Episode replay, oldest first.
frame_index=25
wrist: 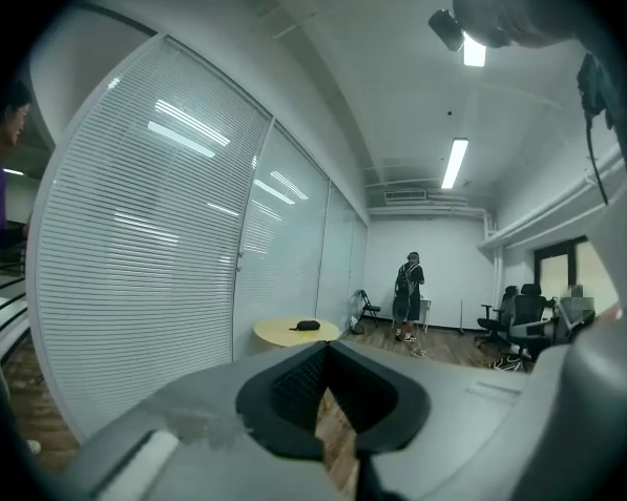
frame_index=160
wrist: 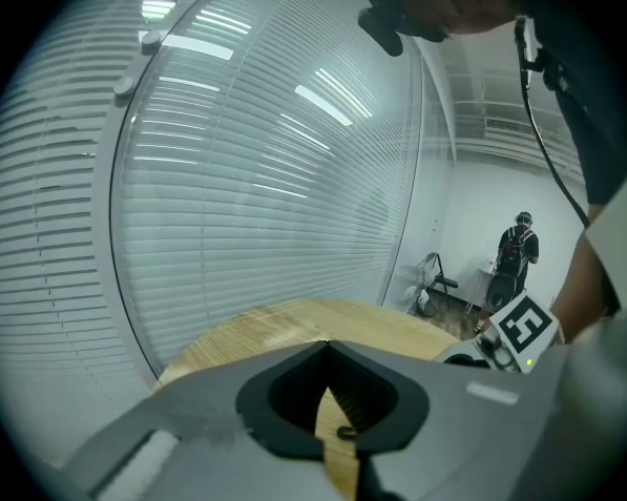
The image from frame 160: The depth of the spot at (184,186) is 0.7 feet.
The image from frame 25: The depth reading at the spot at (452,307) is 9.2 feet.
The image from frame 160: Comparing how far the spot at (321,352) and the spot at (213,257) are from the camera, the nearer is the spot at (321,352).
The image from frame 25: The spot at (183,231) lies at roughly 2.4 feet from the camera.
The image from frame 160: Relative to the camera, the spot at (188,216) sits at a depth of 0.7 feet.
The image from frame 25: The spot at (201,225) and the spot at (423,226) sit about 14.1 feet from each other.
